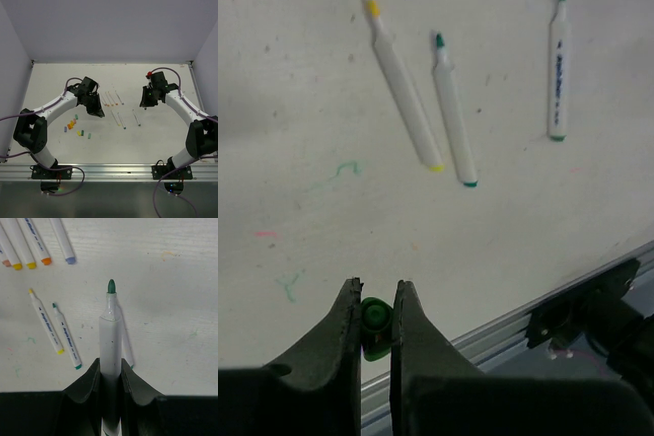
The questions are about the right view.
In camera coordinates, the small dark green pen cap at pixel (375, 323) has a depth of 125 mm.
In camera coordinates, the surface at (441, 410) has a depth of 39 mm.
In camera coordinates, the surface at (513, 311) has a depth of 459 mm.
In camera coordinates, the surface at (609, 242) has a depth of 507 mm.
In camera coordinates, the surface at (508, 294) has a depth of 432 mm.
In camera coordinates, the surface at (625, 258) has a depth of 560 mm.
